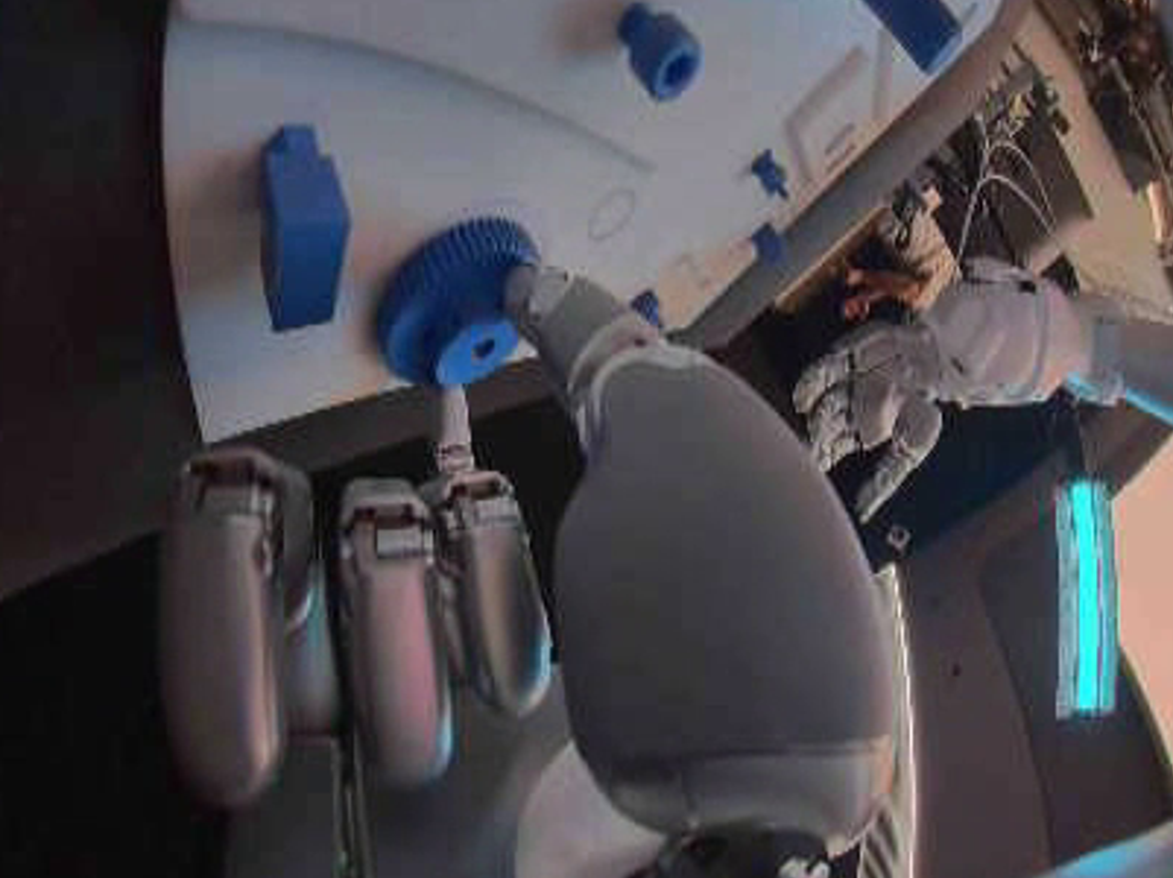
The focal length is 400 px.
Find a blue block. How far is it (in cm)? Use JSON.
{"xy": [305, 223], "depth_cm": 5.2}
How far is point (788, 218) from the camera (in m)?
0.29
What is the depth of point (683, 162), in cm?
14.5
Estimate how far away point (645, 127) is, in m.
0.12
